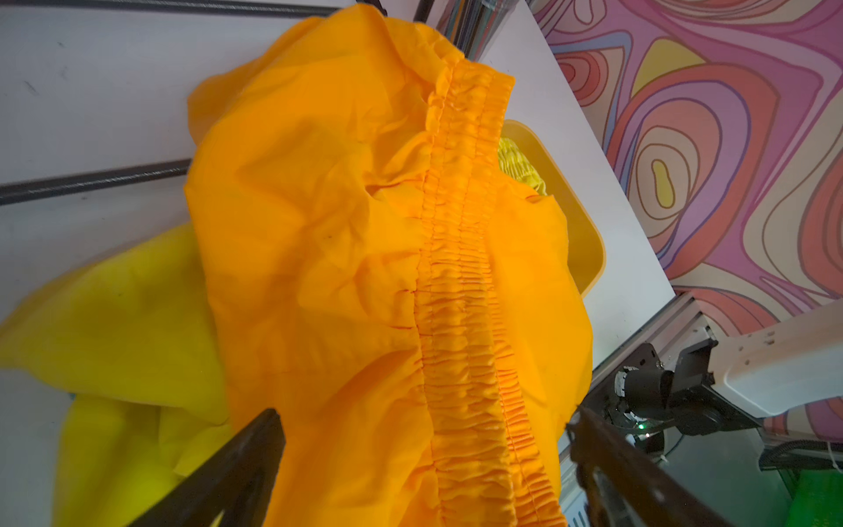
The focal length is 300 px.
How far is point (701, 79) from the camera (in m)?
0.511
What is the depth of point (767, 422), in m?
0.297
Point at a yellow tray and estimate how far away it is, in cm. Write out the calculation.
Location: (586, 249)
Opposite edges: (520, 122), (597, 279)
Size in pixels = √((597 − 520)² + (279 − 122)²) = 175 px
Real size ≈ 23.7 cm
Distance = focal length × real size / size in pixels = 300 × 23.7 / 175 = 40.6 cm
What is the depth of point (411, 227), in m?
0.161
